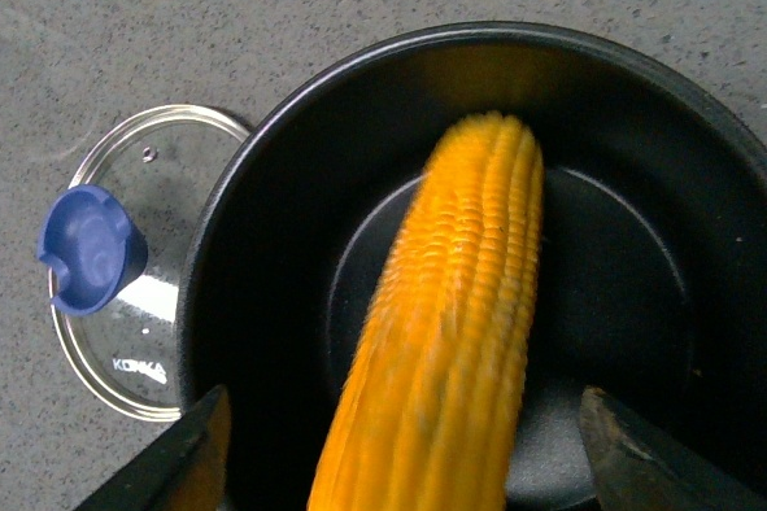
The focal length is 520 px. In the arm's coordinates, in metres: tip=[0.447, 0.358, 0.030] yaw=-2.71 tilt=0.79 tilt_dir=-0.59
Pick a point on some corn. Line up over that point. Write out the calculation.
Corn: at (405, 510)
Where the gripper would land: (456, 386)
Offset right in the image ≈ -0.011 m
Offset up in the image ≈ -0.031 m
Image right, in the arm's axes = (cos(yaw), sin(yaw)) = (cos(-2.71), sin(-2.71)) = (-0.908, -0.418)
Image up, in the arm's axes = (-sin(yaw), cos(yaw)) = (0.418, -0.908)
Move = offset right · image right + offset up · image up = -0.011 · (-0.908, -0.418) + (-0.031) · (0.418, -0.908) = (-0.003, 0.033) m
New position = tip + move = (0.447, 0.358) + (-0.003, 0.033) = (0.444, 0.391) m
Length of the move = √((-0.003)² + 0.033²) = 0.033 m
Already lined up (within 0.02 m)? 0.033 ≥ 0.02, so no
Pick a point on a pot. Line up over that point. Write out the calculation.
Pot: at (653, 301)
Where the gripper would land: (456, 386)
Offset right in the image ≈ 0.051 m
Offset up in the image ≈ 0.028 m
Image right, in the arm's axes = (cos(yaw), sin(yaw)) = (cos(-2.71), sin(-2.71)) = (-0.908, -0.418)
Image up, in the arm's axes = (-sin(yaw), cos(yaw)) = (0.418, -0.908)
Move = offset right · image right + offset up · image up = 0.051 · (-0.908, -0.418) + 0.028 · (0.418, -0.908) = (-0.035, -0.047) m
New position = tip + move = (0.447, 0.358) + (-0.035, -0.047) = (0.412, 0.311) m
Length of the move = √((-0.035)² + (-0.047)²) = 0.059 m
Already lined up (within 0.02 m)? 0.059 ≥ 0.02, so no
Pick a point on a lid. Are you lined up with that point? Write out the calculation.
Lid: at (146, 182)
Where the gripper would land: (456, 386)
Offset right in the image ≈ -0.192 m
Offset up in the image ≈ 0.099 m
Image right, in the arm's axes = (cos(yaw), sin(yaw)) = (cos(-2.71), sin(-2.71)) = (-0.908, -0.418)
Image up, in the arm's axes = (-sin(yaw), cos(yaw)) = (0.418, -0.908)
Move = offset right · image right + offset up · image up = -0.192 · (-0.908, -0.418) + 0.099 · (0.418, -0.908) = (0.216, -0.010) m
New position = tip + move = (0.447, 0.358) + (0.216, -0.010) = (0.663, 0.348) m
Length of the move = √(0.216² + (-0.010)²) = 0.216 m
Lined up (within 0.02 m)? 0.216 ≥ 0.02, so no
